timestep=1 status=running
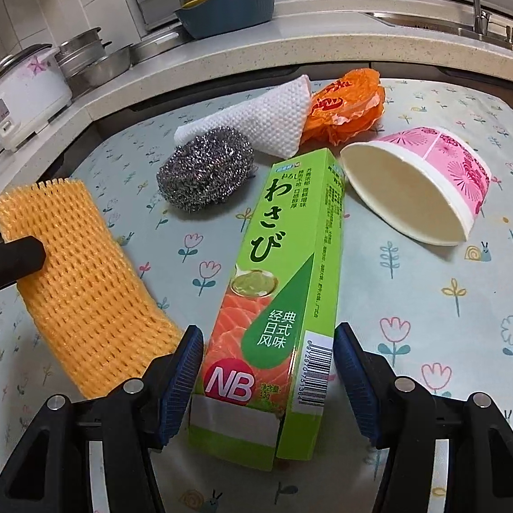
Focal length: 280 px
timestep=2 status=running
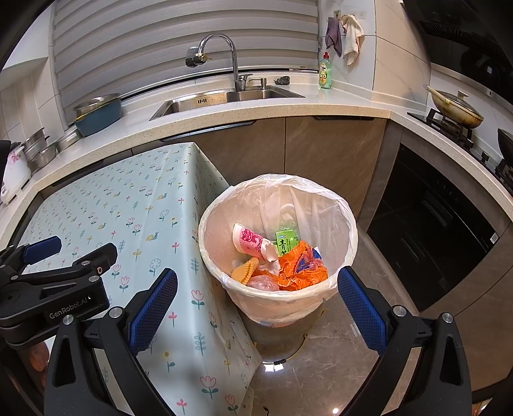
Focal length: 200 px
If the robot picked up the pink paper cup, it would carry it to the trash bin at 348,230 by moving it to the right in the frame.
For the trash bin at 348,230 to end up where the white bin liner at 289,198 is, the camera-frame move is 81 mm left, 58 mm up and 107 mm forward.
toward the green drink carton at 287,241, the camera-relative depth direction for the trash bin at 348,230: farther
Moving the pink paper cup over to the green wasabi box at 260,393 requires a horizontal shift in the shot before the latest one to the left.
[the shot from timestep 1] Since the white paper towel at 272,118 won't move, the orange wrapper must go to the left in the image to meet it.
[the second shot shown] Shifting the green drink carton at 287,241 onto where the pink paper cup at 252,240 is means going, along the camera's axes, 76 mm left, 10 mm up and 50 mm back.
